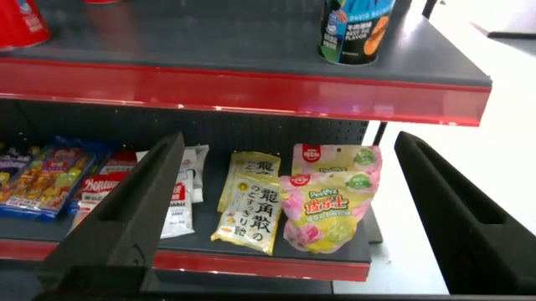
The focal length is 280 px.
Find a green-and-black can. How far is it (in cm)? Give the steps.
Location: (354, 17)
Opposite edges: (321, 32), (384, 32)
Apparent size = 384 - 321 = 63 px
Real size ≈ 5.9 cm
Depth = focal length · real size / apparent size = 280 · 5.9 / 63 = 26.2 cm
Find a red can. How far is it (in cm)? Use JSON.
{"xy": [25, 33], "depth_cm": 27.6}
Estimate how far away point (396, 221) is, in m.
1.233
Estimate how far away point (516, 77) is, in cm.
206.9
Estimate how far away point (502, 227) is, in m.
0.078
